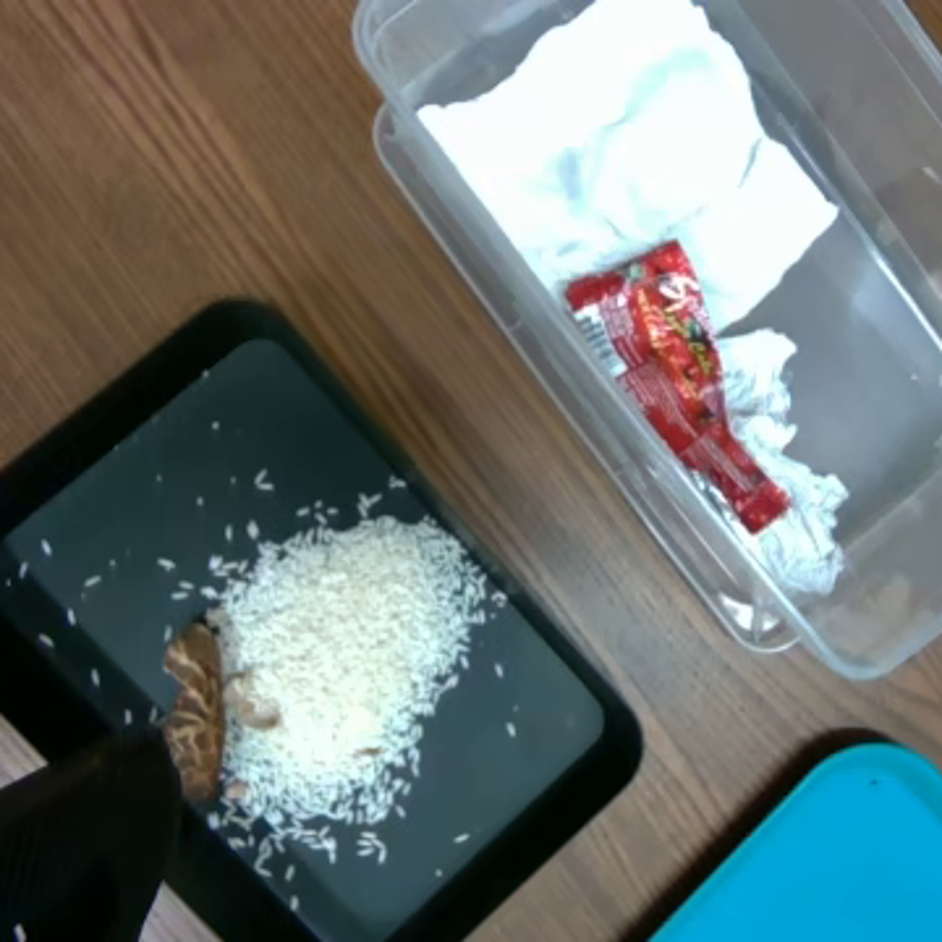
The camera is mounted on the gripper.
1. remaining end effector advance to the red wrapper at x=639, y=304?
30.4 cm
2. Whether the red wrapper at x=639, y=304 is to the gripper's right. (Y/N)
Y
3. How close are the fingertips to the black tray at x=126, y=493, distance-wise?
34.8 cm
